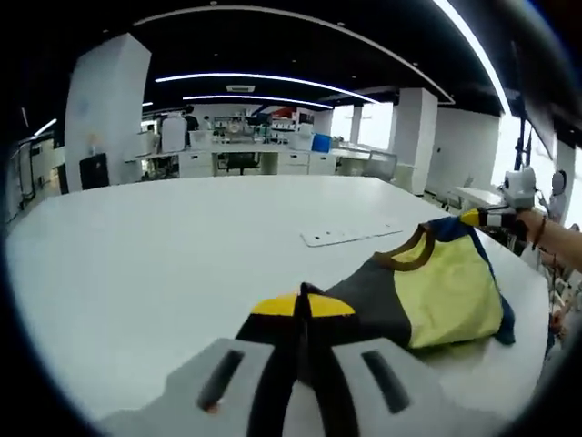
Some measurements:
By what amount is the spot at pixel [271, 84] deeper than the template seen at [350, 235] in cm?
Around 461.3 centimetres.
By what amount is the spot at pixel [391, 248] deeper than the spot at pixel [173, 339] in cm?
Around 24.7 centimetres.
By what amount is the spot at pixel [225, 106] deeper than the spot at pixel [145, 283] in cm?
Around 535.4 centimetres.
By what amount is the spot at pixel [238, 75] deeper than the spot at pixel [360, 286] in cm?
Around 346.4 centimetres.
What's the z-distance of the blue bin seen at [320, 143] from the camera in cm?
Around 251.9 centimetres.
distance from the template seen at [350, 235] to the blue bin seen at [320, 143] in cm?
Around 232.1 centimetres.
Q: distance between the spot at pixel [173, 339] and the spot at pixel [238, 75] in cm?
Around 528.8 centimetres.
